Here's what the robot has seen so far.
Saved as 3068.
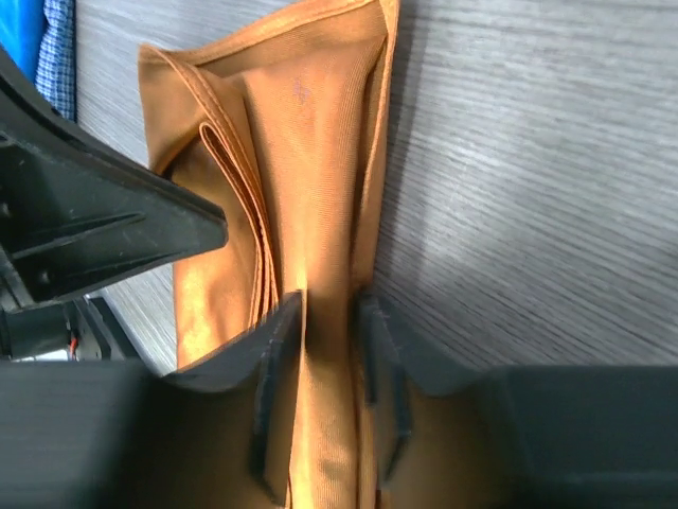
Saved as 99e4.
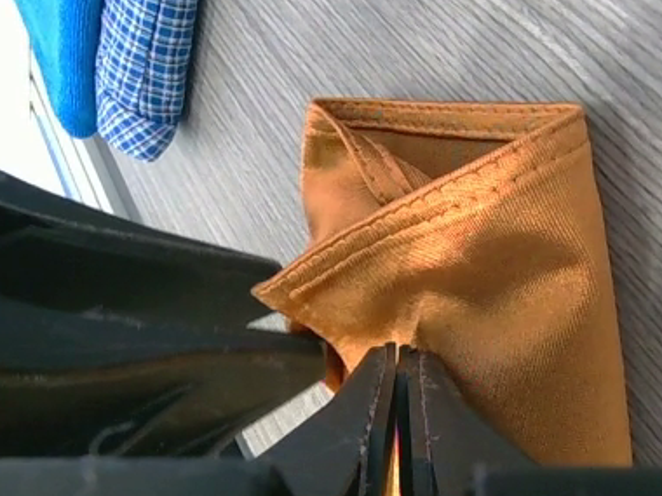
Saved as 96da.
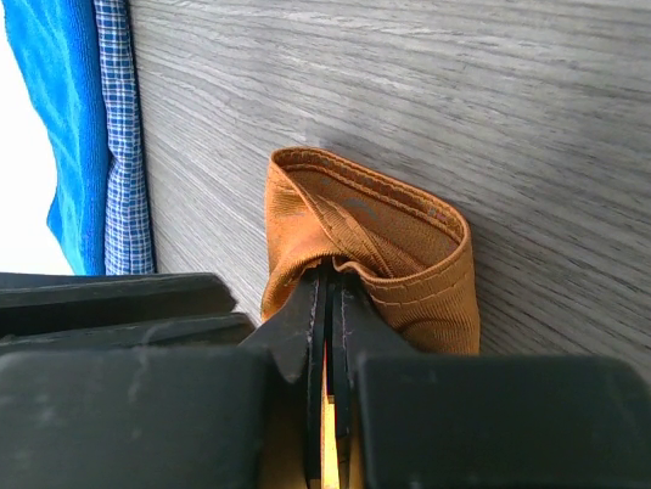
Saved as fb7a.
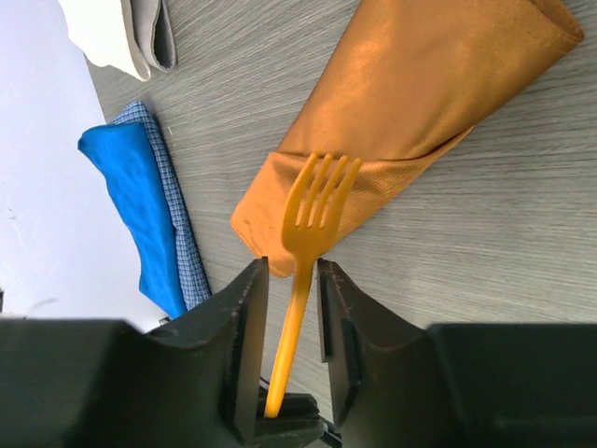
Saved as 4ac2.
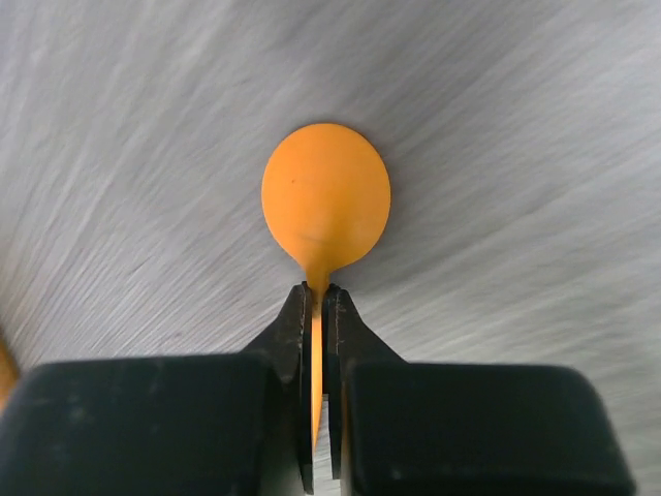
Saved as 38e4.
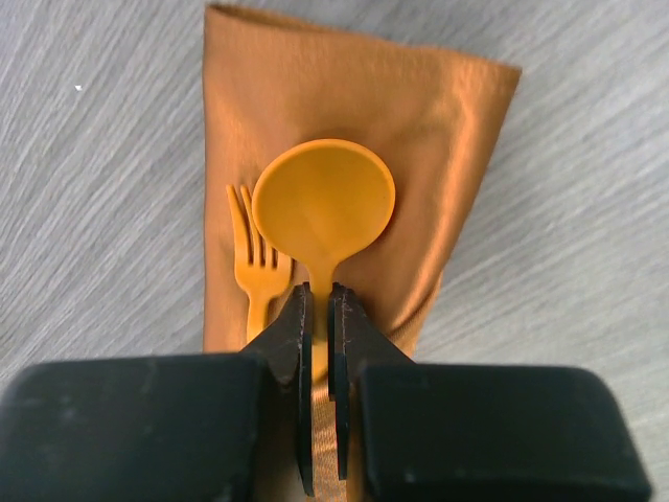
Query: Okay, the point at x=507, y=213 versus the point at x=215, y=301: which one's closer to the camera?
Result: The closer one is the point at x=507, y=213.
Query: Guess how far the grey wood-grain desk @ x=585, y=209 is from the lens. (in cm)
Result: 12.9 cm or so.
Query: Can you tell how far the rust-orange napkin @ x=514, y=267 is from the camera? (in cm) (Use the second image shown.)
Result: Its depth is about 12.0 cm.
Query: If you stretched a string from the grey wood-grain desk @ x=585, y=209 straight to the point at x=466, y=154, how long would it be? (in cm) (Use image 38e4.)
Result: Estimated: 4.4 cm.
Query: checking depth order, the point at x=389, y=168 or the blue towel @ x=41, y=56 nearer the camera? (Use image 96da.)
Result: The point at x=389, y=168 is in front.
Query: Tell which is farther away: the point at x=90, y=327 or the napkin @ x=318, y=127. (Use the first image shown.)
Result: The point at x=90, y=327 lies farther out.
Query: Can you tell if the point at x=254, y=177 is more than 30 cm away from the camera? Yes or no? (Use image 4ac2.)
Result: No
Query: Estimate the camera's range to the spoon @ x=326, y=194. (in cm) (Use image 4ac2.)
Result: It's 12.8 cm away.
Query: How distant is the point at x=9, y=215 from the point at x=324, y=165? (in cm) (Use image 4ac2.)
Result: Straight line: 18.8 cm.
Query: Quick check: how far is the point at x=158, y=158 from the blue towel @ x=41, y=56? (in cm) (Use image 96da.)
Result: roughly 14.1 cm
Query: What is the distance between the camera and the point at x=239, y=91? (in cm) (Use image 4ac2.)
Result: That's 13.2 cm.
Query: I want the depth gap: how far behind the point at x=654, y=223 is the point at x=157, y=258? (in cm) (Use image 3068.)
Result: The point at x=157, y=258 is farther by 8.9 cm.
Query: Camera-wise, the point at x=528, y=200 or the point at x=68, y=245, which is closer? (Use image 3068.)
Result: The point at x=528, y=200 is the nearer one.
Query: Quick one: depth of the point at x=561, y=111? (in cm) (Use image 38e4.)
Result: Its depth is about 12.2 cm.
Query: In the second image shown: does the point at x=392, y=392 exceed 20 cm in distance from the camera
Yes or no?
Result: No
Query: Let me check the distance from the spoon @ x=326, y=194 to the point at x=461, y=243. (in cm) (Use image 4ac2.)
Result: Best guess: 4.7 cm.
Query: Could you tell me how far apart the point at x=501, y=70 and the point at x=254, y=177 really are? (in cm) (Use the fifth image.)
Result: roughly 8.6 cm
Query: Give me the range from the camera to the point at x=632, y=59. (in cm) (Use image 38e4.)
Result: About 11.2 cm from the camera.
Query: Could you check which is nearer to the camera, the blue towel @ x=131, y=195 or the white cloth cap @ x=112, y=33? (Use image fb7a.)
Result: The white cloth cap is closer to the camera.
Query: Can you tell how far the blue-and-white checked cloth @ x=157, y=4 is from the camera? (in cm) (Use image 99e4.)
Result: About 26.2 cm from the camera.
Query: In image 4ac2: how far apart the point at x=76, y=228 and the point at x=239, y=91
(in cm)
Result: roughly 12.3 cm
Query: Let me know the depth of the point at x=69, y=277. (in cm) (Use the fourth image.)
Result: The point at x=69, y=277 sits about 65.8 cm away.
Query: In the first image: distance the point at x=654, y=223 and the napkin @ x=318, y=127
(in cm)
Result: 10.1 cm or so.
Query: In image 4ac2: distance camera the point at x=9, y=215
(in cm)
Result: 21.1 cm.
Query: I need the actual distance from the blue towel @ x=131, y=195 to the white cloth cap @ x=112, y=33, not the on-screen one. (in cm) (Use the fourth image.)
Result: Looks like 21.6 cm.
